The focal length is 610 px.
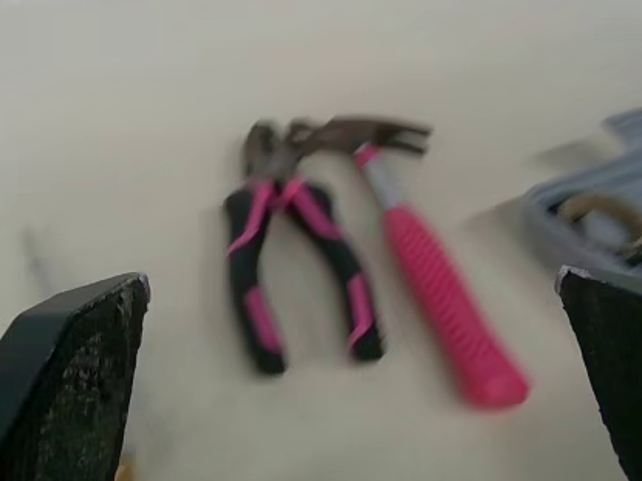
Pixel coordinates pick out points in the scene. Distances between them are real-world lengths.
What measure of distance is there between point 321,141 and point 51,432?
0.858 feet

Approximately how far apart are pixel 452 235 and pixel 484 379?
87mm

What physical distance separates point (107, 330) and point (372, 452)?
0.418ft

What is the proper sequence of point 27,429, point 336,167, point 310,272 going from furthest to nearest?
point 336,167, point 310,272, point 27,429

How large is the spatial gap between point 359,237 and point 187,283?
0.077 meters

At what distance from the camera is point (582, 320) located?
0.330 feet

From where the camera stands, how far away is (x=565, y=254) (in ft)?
0.828

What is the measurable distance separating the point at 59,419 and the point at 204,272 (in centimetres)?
17.9

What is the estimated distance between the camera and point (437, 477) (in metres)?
0.186

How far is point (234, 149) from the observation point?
31.6cm

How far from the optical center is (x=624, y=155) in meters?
0.299

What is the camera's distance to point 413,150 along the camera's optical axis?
12.65 inches

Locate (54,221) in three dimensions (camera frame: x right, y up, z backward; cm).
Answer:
(-11.7, 0.8, -26.4)

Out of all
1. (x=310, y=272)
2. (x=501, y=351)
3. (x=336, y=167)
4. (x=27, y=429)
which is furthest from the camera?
(x=336, y=167)

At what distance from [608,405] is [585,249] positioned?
170 mm

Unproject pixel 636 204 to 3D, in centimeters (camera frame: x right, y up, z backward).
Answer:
(14.7, 1.7, -28.7)

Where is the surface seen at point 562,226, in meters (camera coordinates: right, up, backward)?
(0.103, 0.006, -0.262)

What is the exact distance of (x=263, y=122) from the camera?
31.5cm

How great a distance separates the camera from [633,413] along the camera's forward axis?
3.34 inches

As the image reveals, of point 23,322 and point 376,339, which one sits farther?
point 376,339

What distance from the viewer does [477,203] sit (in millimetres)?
294

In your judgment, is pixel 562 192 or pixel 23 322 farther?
pixel 562 192
